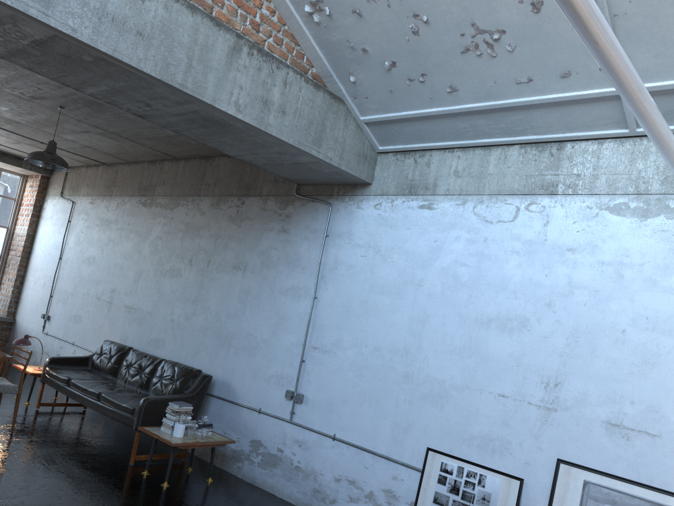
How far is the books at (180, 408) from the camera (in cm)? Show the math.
Edge pixels: (166, 408), (192, 408)
Physical size: about 28.2 cm
Size in the image = 192 - 166 = 26 px
Focal length: about 580 px
Depth = focal length * physical size / size in the image = 580 * 28.2 / 26 = 629.1 cm
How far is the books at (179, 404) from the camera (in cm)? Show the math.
Edge pixels: (169, 404), (191, 404)
Physical size: about 24.7 cm
Size in the image = 191 - 169 = 22 px
Depth = focal length * physical size / size in the image = 580 * 24.7 / 22 = 651.2 cm
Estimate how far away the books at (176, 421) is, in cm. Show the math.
Edge pixels: (162, 421), (191, 420)
Physical size: about 31.2 cm
Size in the image = sqrt((191 - 162)^2 + (421 - 420)^2) = 29 px
Depth = focal length * physical size / size in the image = 580 * 31.2 / 29 = 624.0 cm
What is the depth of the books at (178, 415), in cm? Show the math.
Edge pixels: (165, 415), (191, 416)
Physical size: about 27.8 cm
Size in the image = sqrt((191 - 165)^2 + (416 - 415)^2) = 26 px
Depth = focal length * physical size / size in the image = 580 * 27.8 / 26 = 620.2 cm
